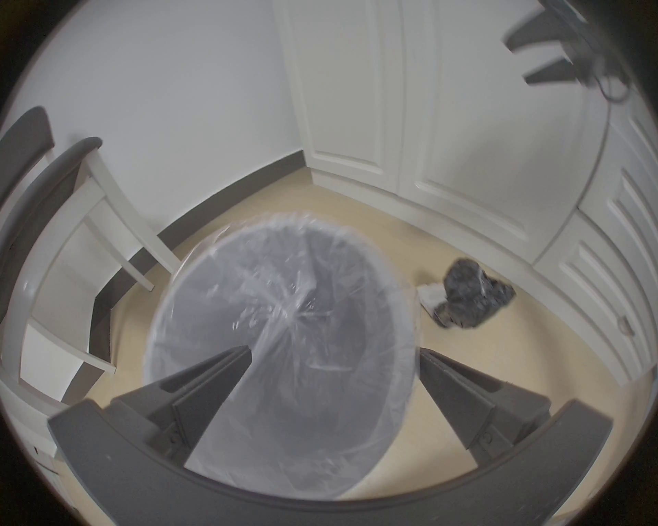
1. Is the separation between the surface at <468, 359> and the camera under 10 centimetres? True or false?
false
2. For this image, determine the depth of the surface at <361, 164>. I need it in centimetres. Don't use digits.
forty-eight centimetres
3. Let me check the distance from the surface at <419, 207> to the surface at <252, 190>. I need it in centimetres. Don't use digits.
sixty-nine centimetres
4. Need depth of the surface at <252, 190> from the camera. I need it in centimetres. Don't use digits.
seventy-four centimetres
5. Estimate the distance that separates the surface at <361, 175> and the surface at <275, 108>. I need it in centimetres. Don't use digits.
fifty-three centimetres
6. How far is the surface at <275, 108> from where the picture was taken? I need it in centimetres. Don't use digits.
fifty-nine centimetres
7. Which is more close to camera, the surface at <361, 175> or the surface at <463, 207>?
the surface at <463, 207>
